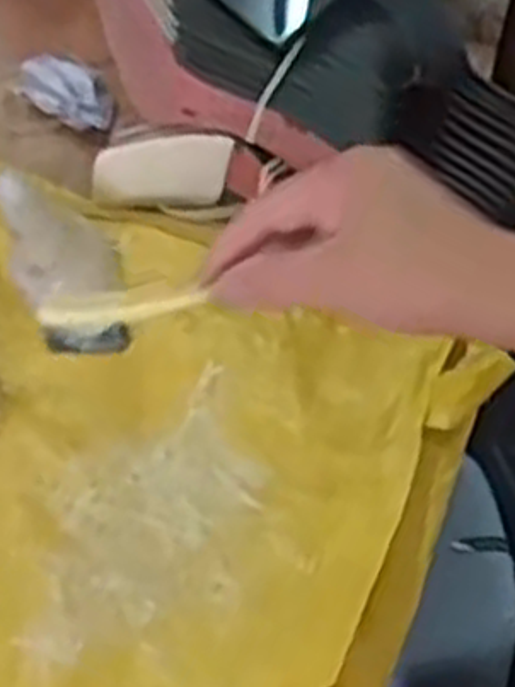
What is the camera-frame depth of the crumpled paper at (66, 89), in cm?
85.5
